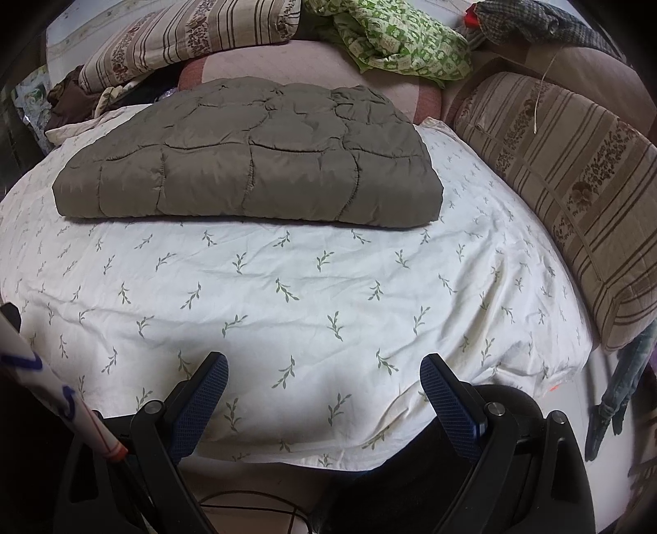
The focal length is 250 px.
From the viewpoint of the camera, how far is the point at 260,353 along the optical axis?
0.583 feet

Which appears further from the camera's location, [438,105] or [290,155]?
[438,105]

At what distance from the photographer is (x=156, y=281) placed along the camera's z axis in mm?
197

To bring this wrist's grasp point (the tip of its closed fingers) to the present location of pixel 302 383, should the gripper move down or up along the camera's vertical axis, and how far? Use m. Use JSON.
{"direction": "down", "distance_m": 0.038}

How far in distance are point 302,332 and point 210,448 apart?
0.418 feet

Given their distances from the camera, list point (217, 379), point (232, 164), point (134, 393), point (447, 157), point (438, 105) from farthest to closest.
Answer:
point (438, 105)
point (447, 157)
point (232, 164)
point (134, 393)
point (217, 379)

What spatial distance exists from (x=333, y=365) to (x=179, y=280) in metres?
0.153

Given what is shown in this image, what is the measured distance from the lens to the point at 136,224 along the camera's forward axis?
23.9cm

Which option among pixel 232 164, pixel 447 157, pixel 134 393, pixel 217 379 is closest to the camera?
pixel 217 379

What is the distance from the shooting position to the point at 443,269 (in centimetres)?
24.7

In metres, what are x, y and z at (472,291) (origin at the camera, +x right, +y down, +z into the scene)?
(0.151, 0.009, 0.226)

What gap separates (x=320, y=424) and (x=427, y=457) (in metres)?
0.093

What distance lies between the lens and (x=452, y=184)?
38.2 cm

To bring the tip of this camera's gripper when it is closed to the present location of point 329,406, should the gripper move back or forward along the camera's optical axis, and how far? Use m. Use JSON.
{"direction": "forward", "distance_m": 0.044}

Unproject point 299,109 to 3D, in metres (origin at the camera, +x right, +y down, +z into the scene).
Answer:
(-0.032, -0.221, 0.267)

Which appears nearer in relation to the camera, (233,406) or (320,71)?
(233,406)

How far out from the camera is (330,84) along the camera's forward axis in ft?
1.769

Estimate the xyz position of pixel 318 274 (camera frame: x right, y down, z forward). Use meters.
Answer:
(-0.006, -0.008, 0.229)

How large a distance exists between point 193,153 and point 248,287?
14.6 centimetres

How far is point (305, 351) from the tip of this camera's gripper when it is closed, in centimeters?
6.0

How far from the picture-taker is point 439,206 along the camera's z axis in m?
0.256

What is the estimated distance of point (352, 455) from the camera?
17.3 cm

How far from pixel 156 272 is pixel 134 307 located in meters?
0.040

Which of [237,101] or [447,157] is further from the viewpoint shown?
[447,157]

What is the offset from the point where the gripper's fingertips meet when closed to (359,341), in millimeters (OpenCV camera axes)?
(27, 10, 67)

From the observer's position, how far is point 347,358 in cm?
18.8

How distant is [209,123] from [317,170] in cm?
14.2
